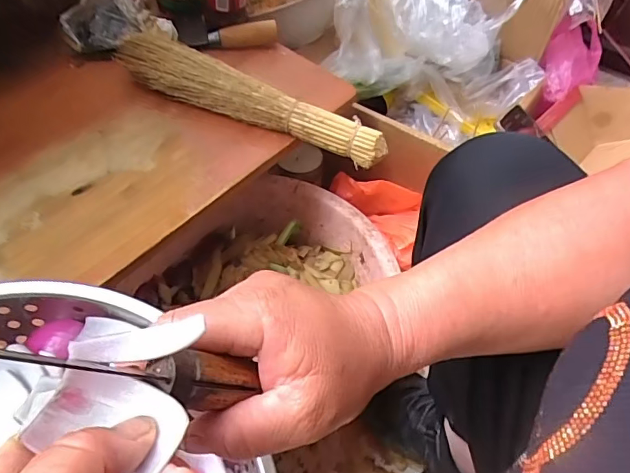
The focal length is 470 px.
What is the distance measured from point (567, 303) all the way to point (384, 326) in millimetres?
106

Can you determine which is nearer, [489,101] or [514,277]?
[514,277]

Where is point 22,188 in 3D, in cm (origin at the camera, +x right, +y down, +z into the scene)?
(-31.4, -5.1, 50.8)

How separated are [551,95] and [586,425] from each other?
792 millimetres

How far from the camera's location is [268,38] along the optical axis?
70.8 cm

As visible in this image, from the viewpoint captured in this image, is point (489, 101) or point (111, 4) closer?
point (111, 4)

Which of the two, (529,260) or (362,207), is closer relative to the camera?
(529,260)

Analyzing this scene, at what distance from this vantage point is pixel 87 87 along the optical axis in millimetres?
616

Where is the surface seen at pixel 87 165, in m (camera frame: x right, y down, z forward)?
(-0.256, -0.080, 0.534)

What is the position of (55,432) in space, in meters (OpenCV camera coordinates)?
(-0.097, 0.073, 0.176)

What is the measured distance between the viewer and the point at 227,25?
69.4 cm

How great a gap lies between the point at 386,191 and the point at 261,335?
0.557 metres

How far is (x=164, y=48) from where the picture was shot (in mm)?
586

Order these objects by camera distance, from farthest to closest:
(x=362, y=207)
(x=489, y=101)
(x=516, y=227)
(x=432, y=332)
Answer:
1. (x=489, y=101)
2. (x=362, y=207)
3. (x=516, y=227)
4. (x=432, y=332)

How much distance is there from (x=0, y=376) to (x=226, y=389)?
20.5 cm

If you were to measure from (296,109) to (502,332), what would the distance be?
0.403m

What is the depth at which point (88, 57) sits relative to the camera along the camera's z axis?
0.642m

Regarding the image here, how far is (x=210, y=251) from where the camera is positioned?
719 millimetres

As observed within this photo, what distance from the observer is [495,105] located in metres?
0.863

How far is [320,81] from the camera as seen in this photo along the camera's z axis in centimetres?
71.6

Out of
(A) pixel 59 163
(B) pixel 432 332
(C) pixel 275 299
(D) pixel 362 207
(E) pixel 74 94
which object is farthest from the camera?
(D) pixel 362 207

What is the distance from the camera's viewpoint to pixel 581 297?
0.261 meters
